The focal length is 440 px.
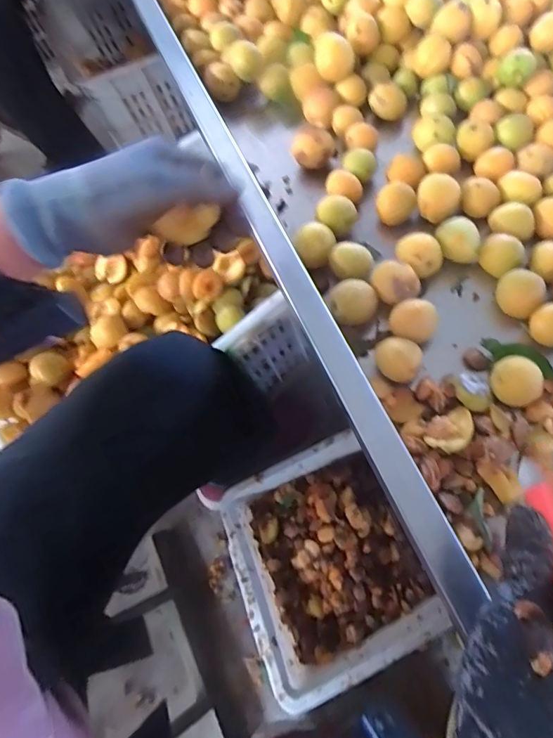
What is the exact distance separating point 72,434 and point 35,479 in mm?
38

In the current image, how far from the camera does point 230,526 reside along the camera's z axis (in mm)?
709

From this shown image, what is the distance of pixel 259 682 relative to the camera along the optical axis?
28.58 inches

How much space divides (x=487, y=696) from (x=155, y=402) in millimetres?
297

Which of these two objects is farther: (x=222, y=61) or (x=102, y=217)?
(x=222, y=61)

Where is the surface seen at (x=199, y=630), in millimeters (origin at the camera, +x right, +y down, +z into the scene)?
(-98, 371, 748)

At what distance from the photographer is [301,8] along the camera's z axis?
1.779 ft

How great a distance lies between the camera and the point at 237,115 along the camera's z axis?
56.9 cm

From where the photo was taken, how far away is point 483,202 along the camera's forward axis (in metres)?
0.408

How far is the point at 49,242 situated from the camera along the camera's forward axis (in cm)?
29.4

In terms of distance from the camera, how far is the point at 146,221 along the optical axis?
0.973ft

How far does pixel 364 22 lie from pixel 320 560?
0.725 m

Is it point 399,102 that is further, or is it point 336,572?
point 336,572

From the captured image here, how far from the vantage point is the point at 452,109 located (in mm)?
458

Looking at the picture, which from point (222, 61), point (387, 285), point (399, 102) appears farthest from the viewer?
point (222, 61)

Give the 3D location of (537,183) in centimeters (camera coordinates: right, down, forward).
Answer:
(26.8, -19.1, 39.0)

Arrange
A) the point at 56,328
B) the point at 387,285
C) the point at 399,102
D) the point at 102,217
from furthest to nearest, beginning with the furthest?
the point at 399,102, the point at 387,285, the point at 56,328, the point at 102,217

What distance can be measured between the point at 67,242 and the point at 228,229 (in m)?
0.102

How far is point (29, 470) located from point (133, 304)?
34.7 centimetres

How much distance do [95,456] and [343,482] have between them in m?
0.435

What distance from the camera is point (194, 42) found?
1.855ft

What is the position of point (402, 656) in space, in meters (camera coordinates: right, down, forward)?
(0.171, 0.357, 0.607)

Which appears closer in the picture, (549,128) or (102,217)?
(102,217)
